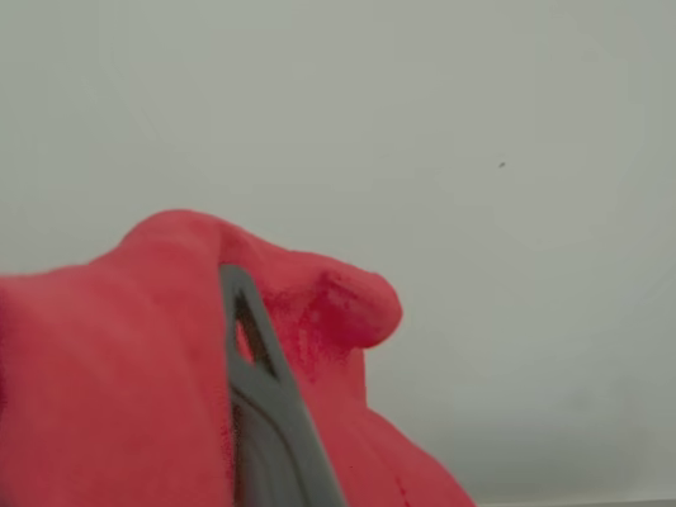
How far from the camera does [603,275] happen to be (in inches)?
24.66

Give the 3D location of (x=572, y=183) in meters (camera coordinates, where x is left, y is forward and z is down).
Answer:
(-0.189, 0.557, -0.059)

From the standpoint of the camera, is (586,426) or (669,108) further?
(586,426)

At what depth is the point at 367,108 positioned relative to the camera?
0.454 metres

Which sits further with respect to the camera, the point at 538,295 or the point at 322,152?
the point at 538,295

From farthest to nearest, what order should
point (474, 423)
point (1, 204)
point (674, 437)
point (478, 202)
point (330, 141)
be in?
point (674, 437) → point (474, 423) → point (478, 202) → point (330, 141) → point (1, 204)

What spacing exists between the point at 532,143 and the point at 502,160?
0.026m

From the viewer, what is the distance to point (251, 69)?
40.7cm

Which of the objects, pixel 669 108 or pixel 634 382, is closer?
pixel 669 108

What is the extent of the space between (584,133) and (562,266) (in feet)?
0.417

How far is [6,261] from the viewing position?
401 millimetres

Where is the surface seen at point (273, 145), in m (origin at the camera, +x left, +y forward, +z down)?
(0.048, 0.441, -0.078)

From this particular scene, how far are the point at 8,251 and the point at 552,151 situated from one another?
1.403 feet

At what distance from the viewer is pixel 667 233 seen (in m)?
0.626

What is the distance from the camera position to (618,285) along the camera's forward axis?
64.2 centimetres

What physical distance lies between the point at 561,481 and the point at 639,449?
0.340 ft

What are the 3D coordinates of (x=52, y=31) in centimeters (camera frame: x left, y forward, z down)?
(17.1, 34.3, -13.5)

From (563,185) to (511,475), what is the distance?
36.3 centimetres

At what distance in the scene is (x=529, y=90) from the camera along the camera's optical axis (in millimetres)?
495

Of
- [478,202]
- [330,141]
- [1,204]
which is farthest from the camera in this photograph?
[478,202]

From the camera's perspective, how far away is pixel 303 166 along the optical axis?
0.459m

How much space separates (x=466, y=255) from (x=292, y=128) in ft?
0.668

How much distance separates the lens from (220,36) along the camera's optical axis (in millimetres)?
387
